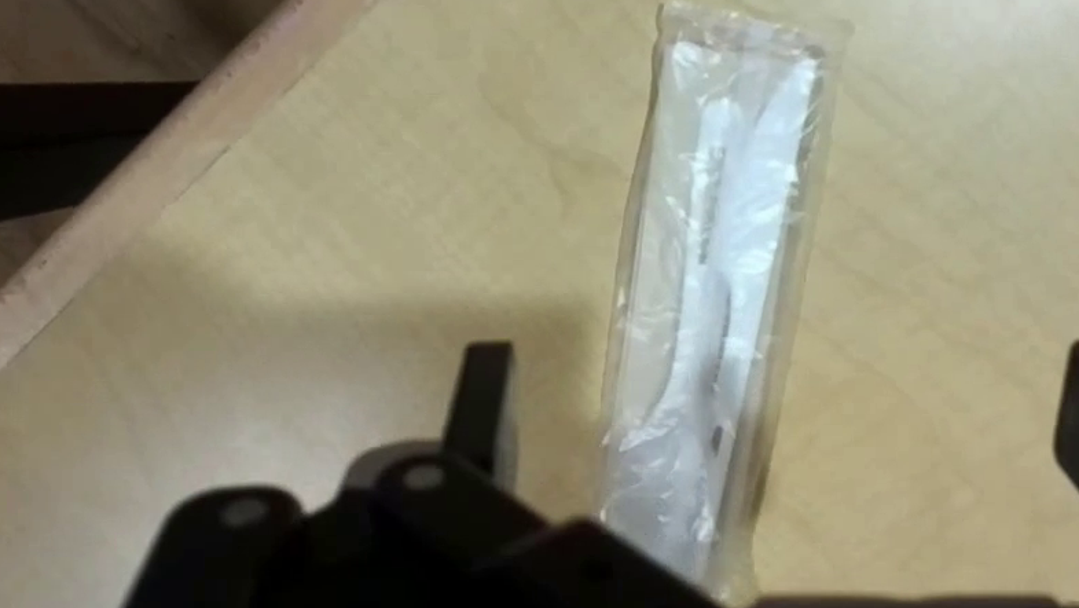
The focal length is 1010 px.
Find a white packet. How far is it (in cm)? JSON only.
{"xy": [712, 311], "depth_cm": 31.9}
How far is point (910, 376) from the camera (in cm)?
31.7
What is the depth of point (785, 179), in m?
0.31
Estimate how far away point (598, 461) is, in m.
0.33
